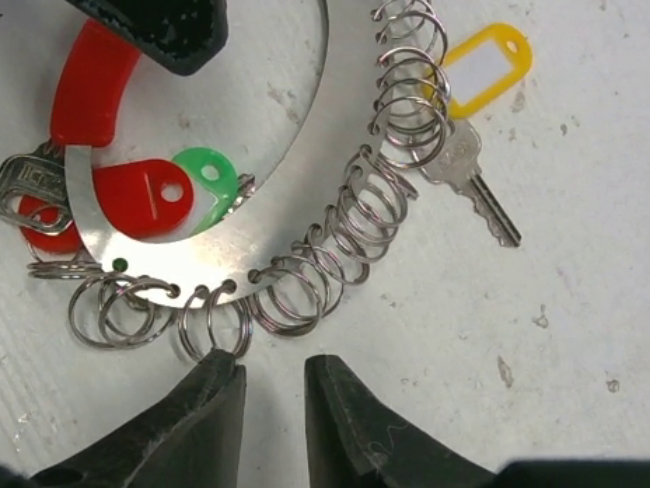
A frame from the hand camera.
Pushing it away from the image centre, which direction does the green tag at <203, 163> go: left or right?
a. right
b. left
b
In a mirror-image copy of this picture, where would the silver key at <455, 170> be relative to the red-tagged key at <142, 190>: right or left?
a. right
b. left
b
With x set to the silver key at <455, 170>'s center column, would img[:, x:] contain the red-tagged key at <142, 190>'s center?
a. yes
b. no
b
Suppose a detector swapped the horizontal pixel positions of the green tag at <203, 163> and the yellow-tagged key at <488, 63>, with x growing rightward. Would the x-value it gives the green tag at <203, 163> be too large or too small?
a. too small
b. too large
b
